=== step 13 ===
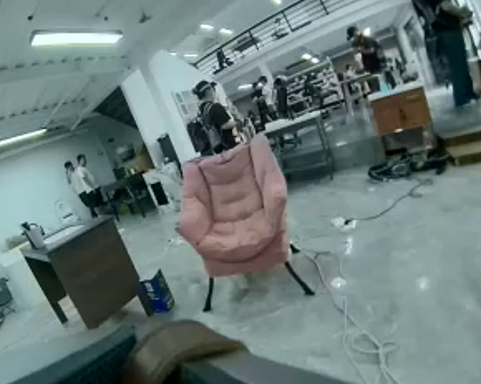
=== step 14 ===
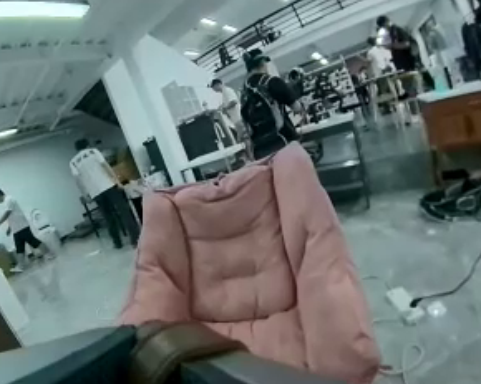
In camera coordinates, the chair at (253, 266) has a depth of 0.84 m.
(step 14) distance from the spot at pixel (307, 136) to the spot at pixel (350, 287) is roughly 1.94 m
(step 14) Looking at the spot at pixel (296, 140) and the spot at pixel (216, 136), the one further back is the spot at pixel (216, 136).
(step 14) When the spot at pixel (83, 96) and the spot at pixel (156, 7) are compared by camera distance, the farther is the spot at pixel (83, 96).
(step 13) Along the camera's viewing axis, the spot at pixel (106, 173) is 5.67 m out.
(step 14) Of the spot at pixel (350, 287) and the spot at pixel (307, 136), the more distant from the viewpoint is the spot at pixel (307, 136).
